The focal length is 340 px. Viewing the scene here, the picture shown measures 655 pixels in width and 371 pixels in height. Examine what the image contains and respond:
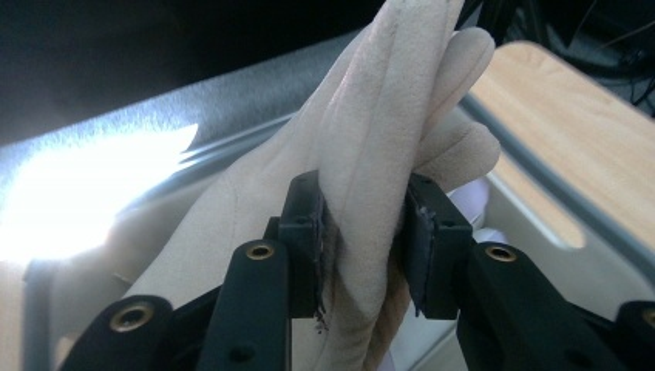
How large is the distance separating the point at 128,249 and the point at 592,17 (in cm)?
143.9

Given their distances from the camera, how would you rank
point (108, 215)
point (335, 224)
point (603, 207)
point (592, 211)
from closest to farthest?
point (335, 224) → point (592, 211) → point (108, 215) → point (603, 207)

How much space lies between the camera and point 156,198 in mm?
200

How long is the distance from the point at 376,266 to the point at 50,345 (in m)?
0.174

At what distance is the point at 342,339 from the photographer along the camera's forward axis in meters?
0.091

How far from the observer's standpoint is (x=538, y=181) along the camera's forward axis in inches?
7.50

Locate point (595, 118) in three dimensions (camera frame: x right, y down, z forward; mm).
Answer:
(246, -61, 305)

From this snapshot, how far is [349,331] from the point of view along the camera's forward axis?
0.090 meters

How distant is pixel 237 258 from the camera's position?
0.068 meters

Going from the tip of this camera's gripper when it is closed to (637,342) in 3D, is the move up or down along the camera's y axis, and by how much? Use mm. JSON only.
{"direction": "down", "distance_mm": 19}

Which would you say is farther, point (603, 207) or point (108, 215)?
point (603, 207)

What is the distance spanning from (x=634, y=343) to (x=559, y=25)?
1.407m

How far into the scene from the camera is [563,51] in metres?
1.175

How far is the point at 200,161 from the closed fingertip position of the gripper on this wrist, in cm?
12.7

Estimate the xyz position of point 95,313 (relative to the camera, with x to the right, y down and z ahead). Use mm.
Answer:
(-131, 72, 189)

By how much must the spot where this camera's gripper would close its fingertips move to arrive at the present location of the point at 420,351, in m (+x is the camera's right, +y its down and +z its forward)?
(0.048, 0.094, 0.089)

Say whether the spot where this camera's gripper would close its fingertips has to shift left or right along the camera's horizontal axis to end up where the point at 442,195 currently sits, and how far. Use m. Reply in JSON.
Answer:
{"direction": "right", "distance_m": 0.021}

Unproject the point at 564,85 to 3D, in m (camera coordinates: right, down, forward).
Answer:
(0.236, -0.099, 0.331)

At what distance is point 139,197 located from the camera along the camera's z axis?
19.6 centimetres

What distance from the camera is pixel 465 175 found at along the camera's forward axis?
0.345 feet

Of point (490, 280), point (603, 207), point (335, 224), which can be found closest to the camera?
point (490, 280)

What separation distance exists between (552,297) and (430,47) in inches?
2.35

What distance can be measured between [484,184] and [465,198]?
25mm

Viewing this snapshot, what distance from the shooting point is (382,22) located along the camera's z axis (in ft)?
0.276

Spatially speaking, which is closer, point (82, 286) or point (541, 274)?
point (541, 274)

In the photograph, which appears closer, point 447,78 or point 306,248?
point 306,248

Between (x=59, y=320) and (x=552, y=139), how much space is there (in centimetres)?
37.4
